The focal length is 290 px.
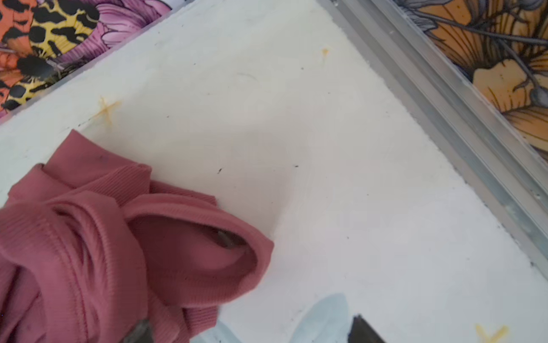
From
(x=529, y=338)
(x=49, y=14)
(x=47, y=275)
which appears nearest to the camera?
(x=47, y=275)

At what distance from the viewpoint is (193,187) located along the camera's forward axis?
8.27 inches

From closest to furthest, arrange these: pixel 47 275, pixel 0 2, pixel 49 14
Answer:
pixel 47 275 < pixel 0 2 < pixel 49 14

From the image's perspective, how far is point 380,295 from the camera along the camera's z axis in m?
0.18

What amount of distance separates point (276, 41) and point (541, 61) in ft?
0.59

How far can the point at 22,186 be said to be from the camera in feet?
0.59

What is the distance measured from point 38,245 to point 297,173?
15.0 cm

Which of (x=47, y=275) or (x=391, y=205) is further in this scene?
(x=391, y=205)

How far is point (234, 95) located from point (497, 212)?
190 millimetres

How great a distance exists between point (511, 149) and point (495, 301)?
12.7cm

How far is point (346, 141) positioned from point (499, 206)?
98mm

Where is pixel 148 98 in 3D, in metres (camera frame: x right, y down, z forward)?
(-0.109, -0.059, 0.237)

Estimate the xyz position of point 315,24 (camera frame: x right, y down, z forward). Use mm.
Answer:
(33, -112, 238)

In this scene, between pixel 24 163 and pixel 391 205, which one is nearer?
pixel 391 205

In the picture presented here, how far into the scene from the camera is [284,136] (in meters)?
0.21

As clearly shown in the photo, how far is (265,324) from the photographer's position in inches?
7.07

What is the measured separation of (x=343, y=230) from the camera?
0.19 metres

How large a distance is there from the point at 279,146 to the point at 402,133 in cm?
8.5

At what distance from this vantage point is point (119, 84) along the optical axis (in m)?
0.24

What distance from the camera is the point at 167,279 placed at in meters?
0.15

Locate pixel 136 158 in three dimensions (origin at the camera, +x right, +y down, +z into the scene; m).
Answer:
(-0.112, -0.010, 0.222)

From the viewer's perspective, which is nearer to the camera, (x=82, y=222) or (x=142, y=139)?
(x=82, y=222)

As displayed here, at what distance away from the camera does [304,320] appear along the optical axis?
178 mm
